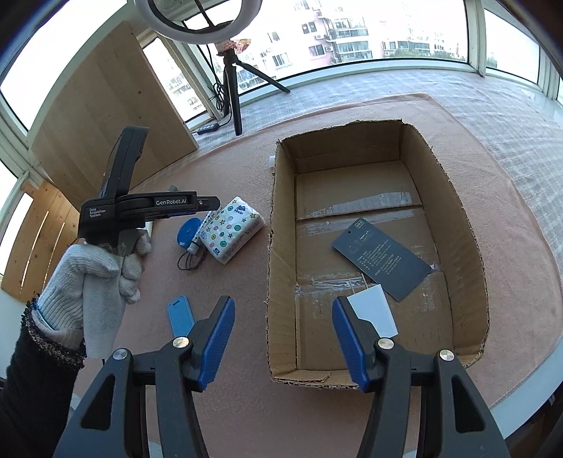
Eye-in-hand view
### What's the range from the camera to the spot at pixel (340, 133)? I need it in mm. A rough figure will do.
The depth of the spot at pixel (340, 133) is 236 millimeters.

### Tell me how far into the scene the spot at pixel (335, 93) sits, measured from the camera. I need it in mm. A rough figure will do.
From the look of it, the spot at pixel (335, 93) is 399 millimeters from the camera.

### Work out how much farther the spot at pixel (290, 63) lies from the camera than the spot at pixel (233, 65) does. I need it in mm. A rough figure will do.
The front-to-back separation from the spot at pixel (233, 65) back to the spot at pixel (290, 63) is 98 millimeters.

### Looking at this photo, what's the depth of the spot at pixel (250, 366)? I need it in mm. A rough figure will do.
The distance between the camera and the spot at pixel (250, 366) comes out to 203 millimeters.

